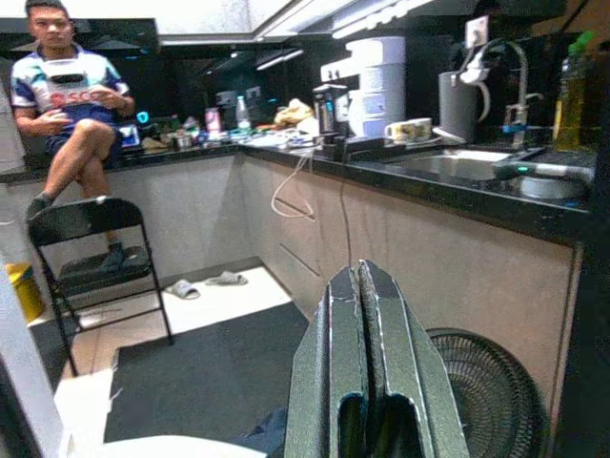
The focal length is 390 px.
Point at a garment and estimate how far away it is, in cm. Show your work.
Position in the image: (34, 91)
Endpoints: (33, 107), (117, 72)
Apparent size = √((117 - 33)² + (107 - 72)²) = 91 px
Real size ≈ 37.2 cm
Depth = focal length × real size / apparent size = 390 × 37.2 / 91 = 159.4 cm
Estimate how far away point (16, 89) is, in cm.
158.2
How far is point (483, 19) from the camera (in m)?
1.202
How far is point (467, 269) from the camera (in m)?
0.796
